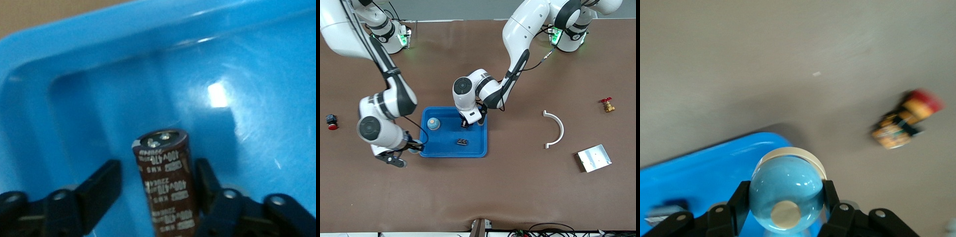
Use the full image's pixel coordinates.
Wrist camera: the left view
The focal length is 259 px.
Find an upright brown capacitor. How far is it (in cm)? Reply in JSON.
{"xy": [167, 184], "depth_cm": 12.3}
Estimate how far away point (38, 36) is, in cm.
11.1
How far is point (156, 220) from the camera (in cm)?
12.7
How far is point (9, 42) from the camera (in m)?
0.11
